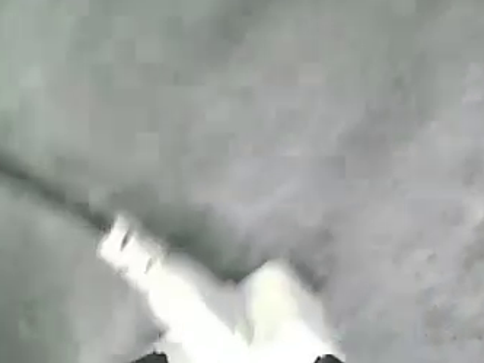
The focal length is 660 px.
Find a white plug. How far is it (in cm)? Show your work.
Position in the image: (242, 344)
Edges: (158, 341), (309, 292)
Span in pixels = √((309 − 158)² + (341 − 292)²) = 159 px
True span ≈ 4.1 cm
Depth = focal length × true span / span in pixels = 660 × 4.1 / 159 = 17.0 cm
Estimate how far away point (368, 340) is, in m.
0.184
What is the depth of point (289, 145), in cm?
14.7
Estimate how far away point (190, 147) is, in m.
0.143
